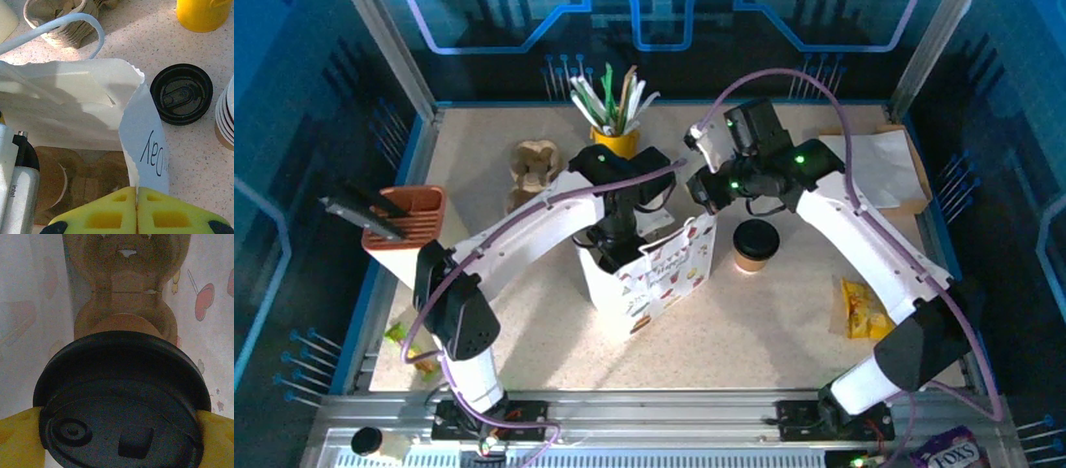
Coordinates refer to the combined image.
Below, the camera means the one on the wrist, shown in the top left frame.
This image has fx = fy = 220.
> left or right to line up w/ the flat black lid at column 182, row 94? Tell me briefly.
Right, judging by the image.
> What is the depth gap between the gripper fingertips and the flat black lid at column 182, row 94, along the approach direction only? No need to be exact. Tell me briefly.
About 24 cm, forward only.
